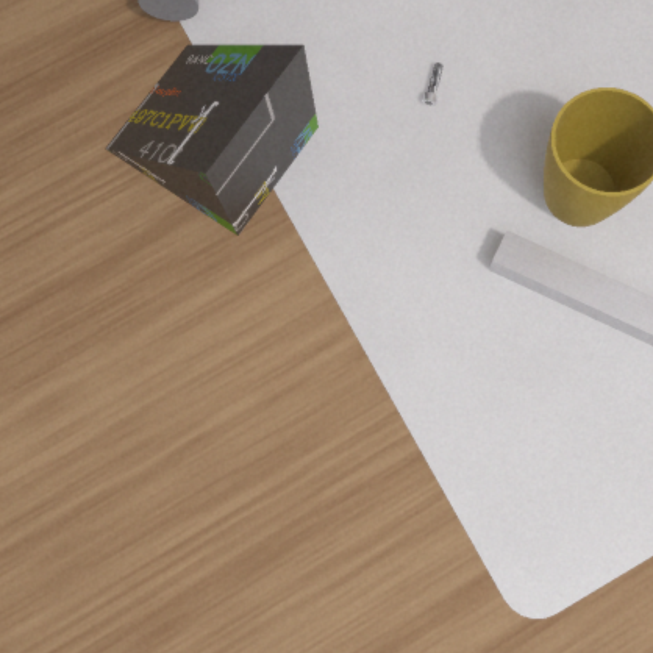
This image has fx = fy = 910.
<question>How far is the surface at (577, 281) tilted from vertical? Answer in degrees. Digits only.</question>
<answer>90</answer>
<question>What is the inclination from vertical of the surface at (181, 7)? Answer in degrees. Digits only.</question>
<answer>0</answer>
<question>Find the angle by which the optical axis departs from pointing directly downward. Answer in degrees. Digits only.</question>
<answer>13</answer>
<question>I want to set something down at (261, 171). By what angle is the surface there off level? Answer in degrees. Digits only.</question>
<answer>90</answer>
